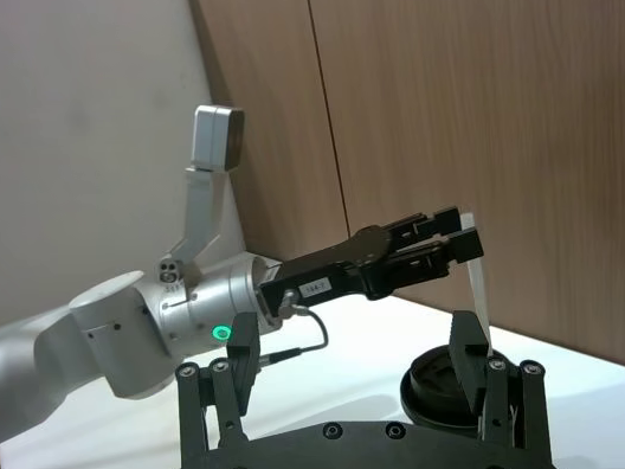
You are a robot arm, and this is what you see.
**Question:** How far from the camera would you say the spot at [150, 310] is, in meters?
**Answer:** Roughly 0.343 m.

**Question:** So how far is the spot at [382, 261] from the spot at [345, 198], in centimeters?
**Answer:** Estimated: 43.5 cm.

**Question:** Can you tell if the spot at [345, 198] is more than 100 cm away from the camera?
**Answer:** no

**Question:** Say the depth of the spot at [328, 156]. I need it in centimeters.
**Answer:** About 72.7 cm from the camera.

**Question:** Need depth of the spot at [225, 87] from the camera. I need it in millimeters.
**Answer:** Somewhere near 907 mm.

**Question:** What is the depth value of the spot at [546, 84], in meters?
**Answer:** Approximately 0.425 m.

